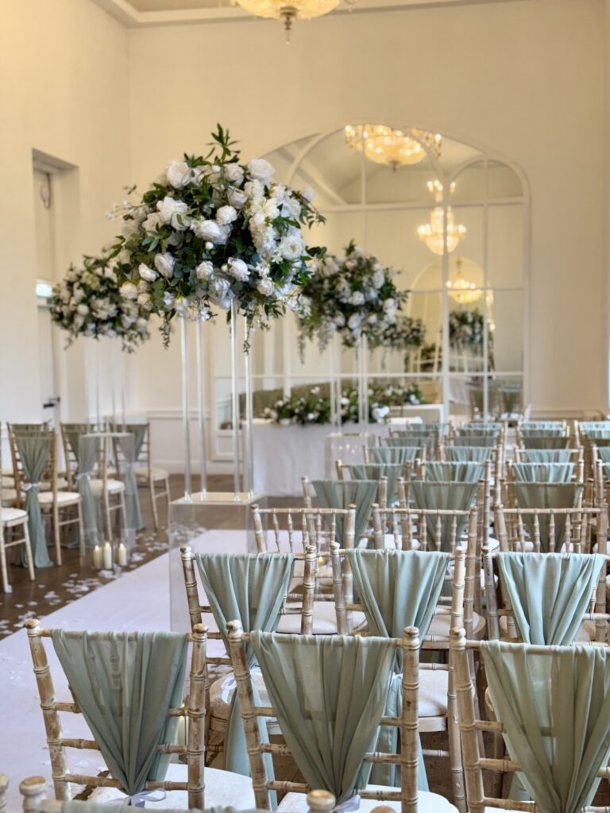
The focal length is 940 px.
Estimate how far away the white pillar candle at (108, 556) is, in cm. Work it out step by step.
Edges: (107, 541), (107, 570)
True size ≈ 22.2 cm
Apparent size = 570 - 541 = 29 px
Distance from the camera = focal length * true size / apparent size = 940 * 22.2 / 29 = 719.6 cm
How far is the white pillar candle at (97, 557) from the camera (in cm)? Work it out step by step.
Edges: (97, 544), (97, 569)
True size ≈ 19.4 cm
Apparent size = 569 - 544 = 25 px
Distance from the camera = focal length * true size / apparent size = 940 * 19.4 / 25 = 729.4 cm
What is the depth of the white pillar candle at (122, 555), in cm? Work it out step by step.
Edges: (122, 542), (122, 567)
True size ≈ 20.0 cm
Apparent size = 567 - 542 = 25 px
Distance from the camera = focal length * true size / apparent size = 940 * 20.0 / 25 = 752.0 cm
